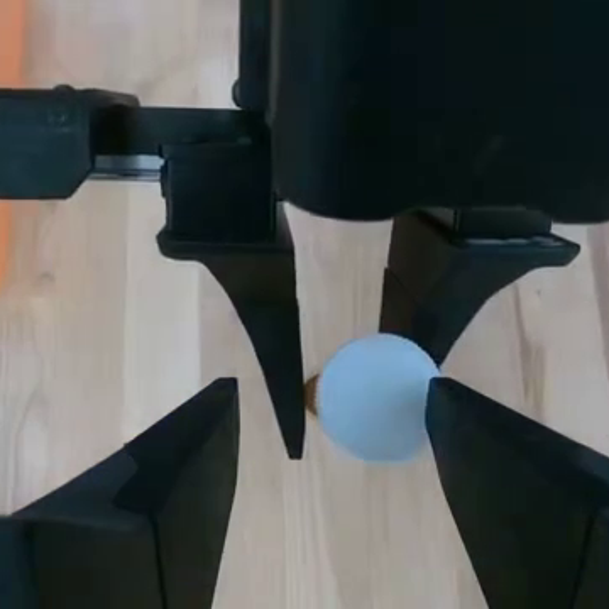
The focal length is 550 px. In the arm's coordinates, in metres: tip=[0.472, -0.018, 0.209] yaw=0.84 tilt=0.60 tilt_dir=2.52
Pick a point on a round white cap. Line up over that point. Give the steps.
Round white cap: pixel (376, 395)
Where the gripper would land: (337, 405)
Offset right in the image ~ 0.007 m
Offset up in the image ~ 0.002 m
Image right, in the arm's axes = (cos(yaw), sin(yaw)) = (cos(0.84), sin(0.84)) = (0.667, 0.745)
Image up, in the arm's axes = (-sin(yaw), cos(yaw)) = (-0.745, 0.667)
Move = offset right * image right + offset up * image up = 0.007 * (0.667, 0.745) + 0.002 * (-0.745, 0.667) = (0.003, 0.007) m
New position = tip + move = (0.472, -0.018) + (0.003, 0.007) = (0.475, -0.011) m
Length of the move = sqrt(0.003**2 + 0.007**2) = 0.008 m
Lined up to begin with (within 0.02 m)? 0.008 < 0.02, so yes
